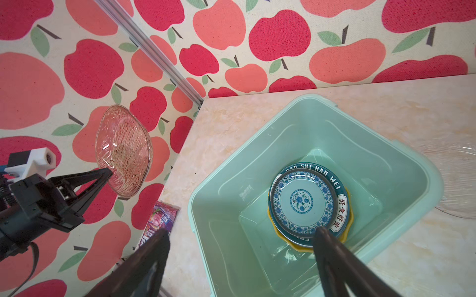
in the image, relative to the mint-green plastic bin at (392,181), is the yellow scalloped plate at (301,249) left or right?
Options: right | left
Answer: left
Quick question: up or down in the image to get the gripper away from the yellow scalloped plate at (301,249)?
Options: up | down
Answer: up
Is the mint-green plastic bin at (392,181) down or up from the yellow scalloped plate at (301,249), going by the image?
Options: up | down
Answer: up
